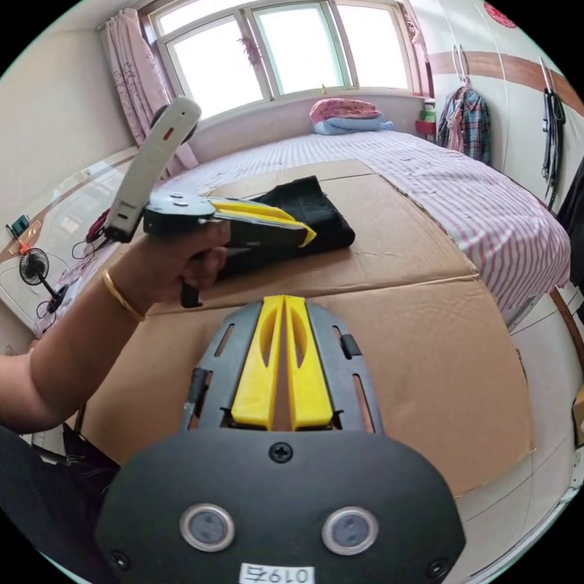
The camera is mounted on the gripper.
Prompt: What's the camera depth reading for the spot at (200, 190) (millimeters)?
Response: 1016 millimetres

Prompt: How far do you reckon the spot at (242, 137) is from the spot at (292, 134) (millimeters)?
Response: 563 millimetres

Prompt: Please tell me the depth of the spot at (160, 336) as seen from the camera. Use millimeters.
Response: 277 millimetres

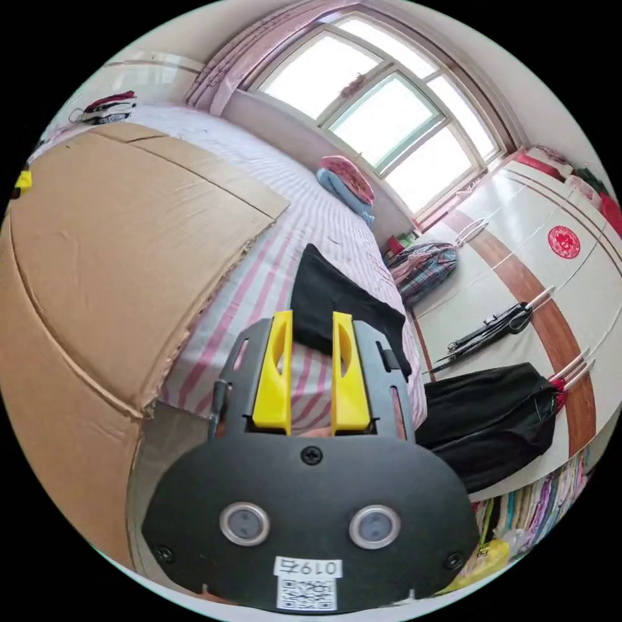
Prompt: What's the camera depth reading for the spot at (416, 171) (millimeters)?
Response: 1723 millimetres

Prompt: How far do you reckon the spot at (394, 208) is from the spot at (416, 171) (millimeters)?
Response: 693 millimetres

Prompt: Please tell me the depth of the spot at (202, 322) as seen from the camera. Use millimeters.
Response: 229 millimetres

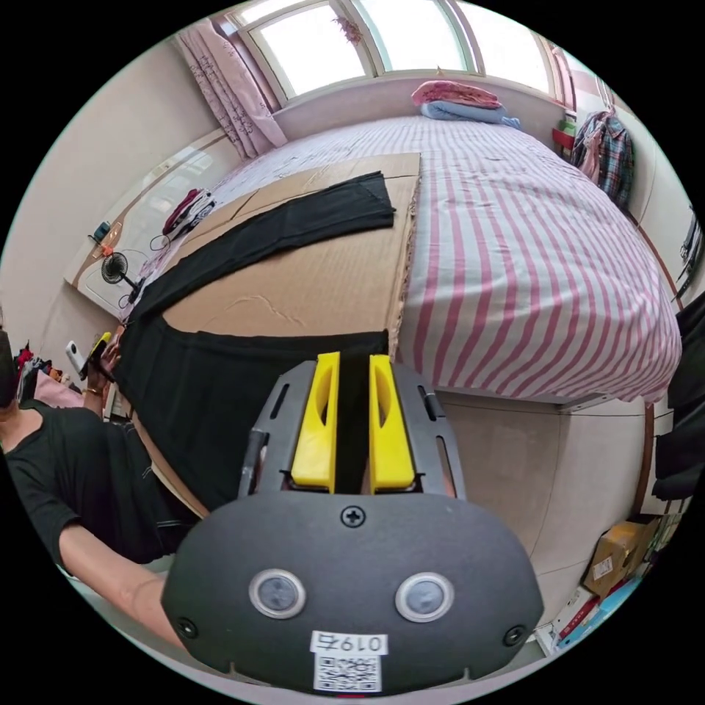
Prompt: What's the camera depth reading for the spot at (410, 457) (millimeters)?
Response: 64 millimetres

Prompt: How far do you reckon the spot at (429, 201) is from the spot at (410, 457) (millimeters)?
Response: 338 millimetres

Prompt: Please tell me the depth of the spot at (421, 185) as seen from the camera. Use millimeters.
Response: 254 millimetres

